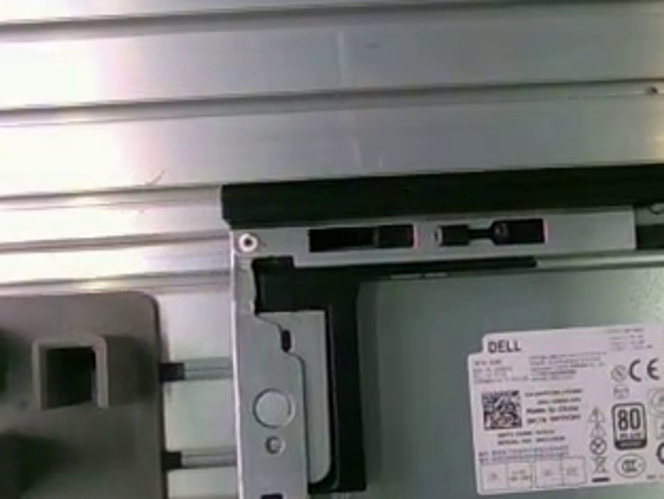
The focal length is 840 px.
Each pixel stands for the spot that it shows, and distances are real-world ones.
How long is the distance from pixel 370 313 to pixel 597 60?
0.751ft

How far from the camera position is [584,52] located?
1.281ft

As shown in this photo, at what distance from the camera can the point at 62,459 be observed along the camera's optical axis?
37.3cm

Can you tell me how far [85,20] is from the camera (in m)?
0.40

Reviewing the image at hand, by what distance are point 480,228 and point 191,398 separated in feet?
0.68

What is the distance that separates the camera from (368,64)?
39.4cm

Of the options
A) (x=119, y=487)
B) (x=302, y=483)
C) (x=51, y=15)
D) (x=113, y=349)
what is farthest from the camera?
(x=51, y=15)

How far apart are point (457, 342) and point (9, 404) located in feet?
0.79

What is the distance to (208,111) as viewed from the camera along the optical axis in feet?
1.29

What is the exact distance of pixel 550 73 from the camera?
0.39 meters

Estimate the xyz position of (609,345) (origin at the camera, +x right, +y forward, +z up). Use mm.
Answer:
(74, 218, -25)

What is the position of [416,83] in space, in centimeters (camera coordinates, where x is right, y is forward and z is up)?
(4.0, 39.2, 7.6)

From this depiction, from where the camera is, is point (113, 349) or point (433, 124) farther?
point (433, 124)

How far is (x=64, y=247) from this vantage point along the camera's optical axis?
38.9cm

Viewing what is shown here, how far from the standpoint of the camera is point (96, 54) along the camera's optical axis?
15.70 inches

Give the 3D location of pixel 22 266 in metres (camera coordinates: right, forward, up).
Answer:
(-0.140, 0.389, -0.008)

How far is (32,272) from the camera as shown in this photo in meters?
0.39

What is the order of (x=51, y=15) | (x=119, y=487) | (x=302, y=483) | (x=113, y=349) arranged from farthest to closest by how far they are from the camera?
(x=51, y=15), (x=119, y=487), (x=113, y=349), (x=302, y=483)

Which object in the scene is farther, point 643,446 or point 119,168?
point 119,168

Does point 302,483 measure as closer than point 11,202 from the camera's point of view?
Yes

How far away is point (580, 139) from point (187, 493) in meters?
0.24

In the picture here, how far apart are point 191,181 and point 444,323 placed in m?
0.20

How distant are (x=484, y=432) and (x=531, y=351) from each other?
25 millimetres
